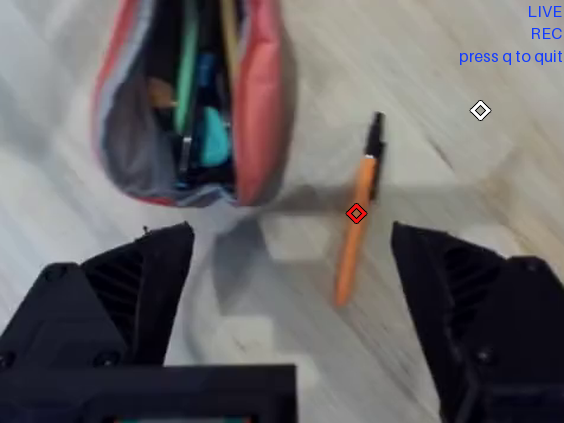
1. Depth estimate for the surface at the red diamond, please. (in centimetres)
31.8 centimetres
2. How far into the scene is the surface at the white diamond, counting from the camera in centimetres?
31.4 centimetres
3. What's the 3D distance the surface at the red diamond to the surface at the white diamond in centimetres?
11.9 centimetres
